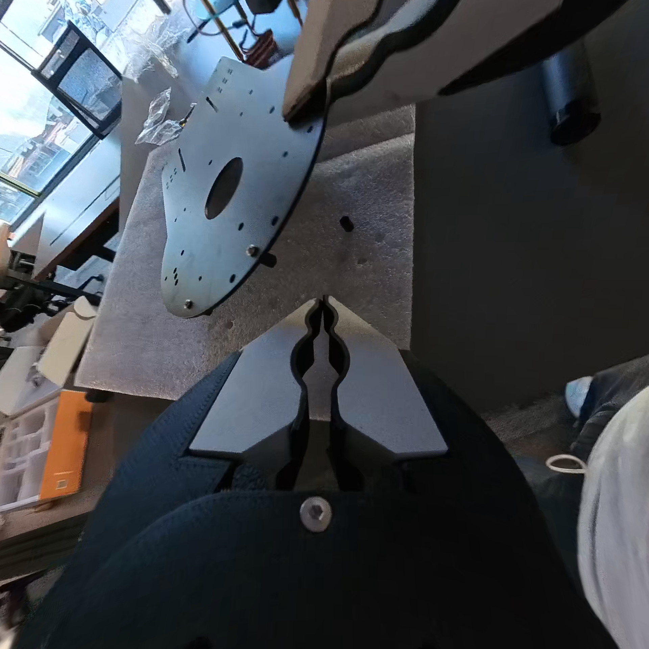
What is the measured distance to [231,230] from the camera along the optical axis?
137mm

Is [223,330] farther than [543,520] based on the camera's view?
Yes

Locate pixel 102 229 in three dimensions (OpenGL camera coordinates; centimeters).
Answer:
(-121.0, 51.8, -148.3)

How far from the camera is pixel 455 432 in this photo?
6.8 cm

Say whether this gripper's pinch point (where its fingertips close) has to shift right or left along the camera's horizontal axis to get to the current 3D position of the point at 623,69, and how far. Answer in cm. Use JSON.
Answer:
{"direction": "right", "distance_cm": 13.9}

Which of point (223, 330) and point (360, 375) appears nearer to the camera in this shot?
point (360, 375)

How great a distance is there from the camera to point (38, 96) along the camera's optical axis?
253.3 centimetres

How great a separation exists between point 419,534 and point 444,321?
0.326ft

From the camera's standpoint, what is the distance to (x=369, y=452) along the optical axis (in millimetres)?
67

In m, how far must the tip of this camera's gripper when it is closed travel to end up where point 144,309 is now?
0.181

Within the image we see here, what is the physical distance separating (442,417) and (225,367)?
0.067 metres

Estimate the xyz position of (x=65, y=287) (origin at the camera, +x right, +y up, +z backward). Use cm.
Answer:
(-199.2, 28.2, -209.1)

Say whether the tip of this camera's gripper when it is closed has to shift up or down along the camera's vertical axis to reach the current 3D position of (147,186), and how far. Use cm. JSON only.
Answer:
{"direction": "up", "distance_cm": 14.3}

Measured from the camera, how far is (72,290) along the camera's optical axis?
212.5cm

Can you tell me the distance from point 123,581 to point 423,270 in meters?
0.146

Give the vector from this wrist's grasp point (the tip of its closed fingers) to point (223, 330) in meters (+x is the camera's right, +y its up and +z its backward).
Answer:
(-0.070, -0.018, -0.037)

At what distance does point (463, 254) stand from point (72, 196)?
7.859 feet

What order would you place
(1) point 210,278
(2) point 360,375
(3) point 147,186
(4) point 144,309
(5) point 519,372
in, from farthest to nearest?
(3) point 147,186 → (4) point 144,309 → (1) point 210,278 → (5) point 519,372 → (2) point 360,375

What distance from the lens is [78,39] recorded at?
64.59 inches

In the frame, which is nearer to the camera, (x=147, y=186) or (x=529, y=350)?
(x=529, y=350)

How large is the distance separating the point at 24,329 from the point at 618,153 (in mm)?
4717

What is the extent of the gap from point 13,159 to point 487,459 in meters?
4.665

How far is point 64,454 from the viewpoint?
2.517ft

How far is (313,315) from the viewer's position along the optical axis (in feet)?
0.393

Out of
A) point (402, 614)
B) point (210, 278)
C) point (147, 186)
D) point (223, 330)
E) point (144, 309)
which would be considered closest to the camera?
point (402, 614)

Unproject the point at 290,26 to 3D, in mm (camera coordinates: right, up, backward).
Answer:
(-34, 302, -276)

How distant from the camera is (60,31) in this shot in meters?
2.286
